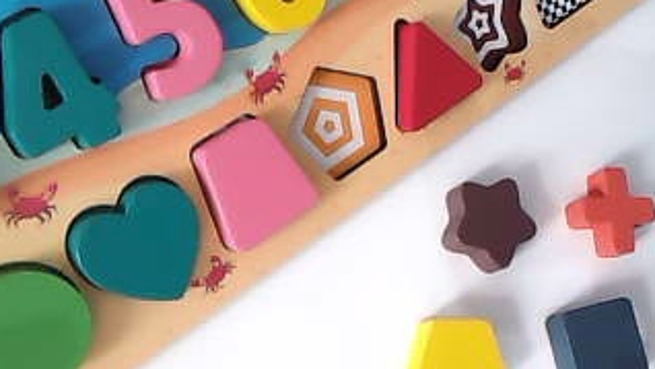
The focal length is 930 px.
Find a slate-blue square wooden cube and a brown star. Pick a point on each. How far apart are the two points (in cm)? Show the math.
Slate-blue square wooden cube: pixel (598, 347), depth ≈ 34.3 cm
Brown star: pixel (489, 227), depth ≈ 33.2 cm
Difference across the image ≈ 6.0 cm
Depth difference = 34.3 − 33.2 = 1.1 cm
Total distance = √(difference across the image² + depth difference²) = √(6.0² + 1.1²) = 6.1 cm
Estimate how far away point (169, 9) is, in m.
0.26
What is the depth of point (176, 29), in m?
0.27
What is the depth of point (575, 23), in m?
0.36
